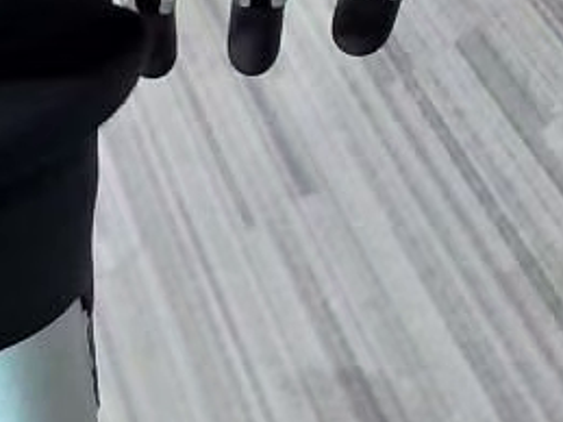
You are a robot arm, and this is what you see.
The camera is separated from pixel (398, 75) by 0.67 m.
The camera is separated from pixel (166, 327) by 0.71 m.
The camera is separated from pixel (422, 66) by 0.67 m.
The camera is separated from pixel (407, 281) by 0.62 m.
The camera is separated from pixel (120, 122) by 0.80 m.
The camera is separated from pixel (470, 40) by 0.66 m.
